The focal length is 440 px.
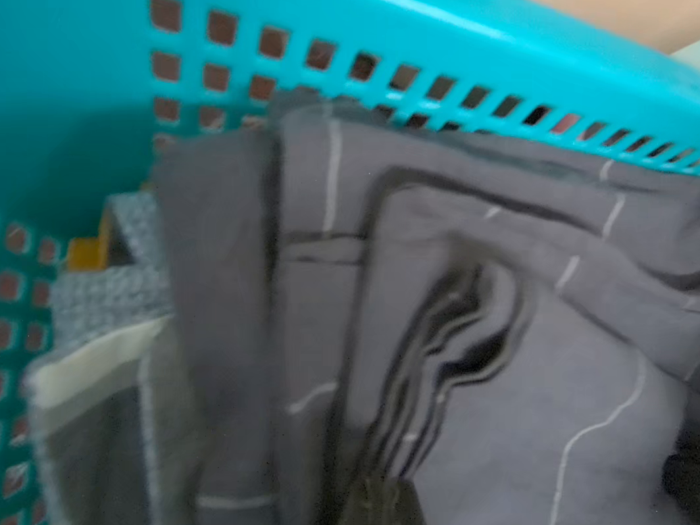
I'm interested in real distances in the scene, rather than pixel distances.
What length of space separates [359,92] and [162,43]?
0.045 meters

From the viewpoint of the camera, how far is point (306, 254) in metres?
0.103

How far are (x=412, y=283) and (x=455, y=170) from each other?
1.33 inches

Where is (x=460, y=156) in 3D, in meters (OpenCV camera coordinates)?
(0.031, -0.027, 0.120)

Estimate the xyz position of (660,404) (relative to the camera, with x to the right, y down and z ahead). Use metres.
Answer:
(0.112, 0.048, 0.152)

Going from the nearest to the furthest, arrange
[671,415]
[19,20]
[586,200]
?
[19,20] < [586,200] < [671,415]

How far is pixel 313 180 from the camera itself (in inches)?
4.15

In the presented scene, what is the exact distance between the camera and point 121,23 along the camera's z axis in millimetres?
89

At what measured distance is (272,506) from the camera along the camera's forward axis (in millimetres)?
97

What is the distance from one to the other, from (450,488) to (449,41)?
0.106m

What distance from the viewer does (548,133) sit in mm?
129

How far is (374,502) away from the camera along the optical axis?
0.283ft

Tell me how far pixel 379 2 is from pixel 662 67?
0.280ft

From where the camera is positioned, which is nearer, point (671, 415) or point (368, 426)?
point (368, 426)

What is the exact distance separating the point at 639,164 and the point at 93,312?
166 mm

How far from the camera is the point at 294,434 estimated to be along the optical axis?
0.319 ft

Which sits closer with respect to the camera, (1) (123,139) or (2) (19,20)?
(2) (19,20)

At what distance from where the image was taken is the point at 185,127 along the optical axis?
11.6cm

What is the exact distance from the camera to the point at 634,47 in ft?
0.369

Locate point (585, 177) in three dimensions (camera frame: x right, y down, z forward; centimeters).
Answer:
(7.7, -2.6, 13.8)

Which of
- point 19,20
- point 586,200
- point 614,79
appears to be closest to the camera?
point 19,20

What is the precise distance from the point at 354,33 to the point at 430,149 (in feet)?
0.115
